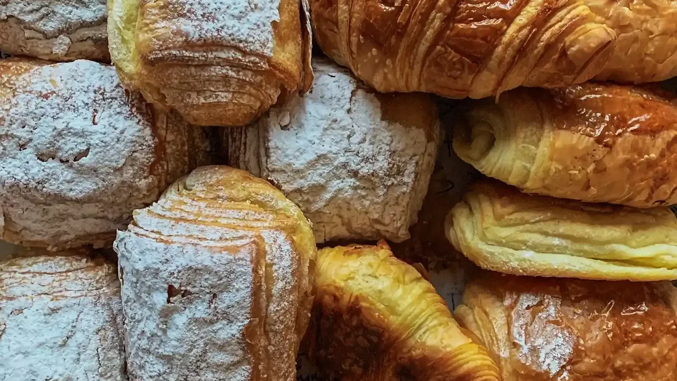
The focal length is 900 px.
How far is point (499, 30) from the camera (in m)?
0.341
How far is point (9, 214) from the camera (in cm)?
36.3
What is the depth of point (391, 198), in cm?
39.0
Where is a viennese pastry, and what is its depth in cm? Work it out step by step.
Position in the image: (346, 155)
Edge pixels: (224, 129), (431, 171)
Size in the image = √((431 − 224)² + (171 − 129)²) = 211 px
Real size ≈ 9.0 cm
Depth = focal length × real size ÷ size in the image = 900 × 9.0 ÷ 211 = 38.4 cm
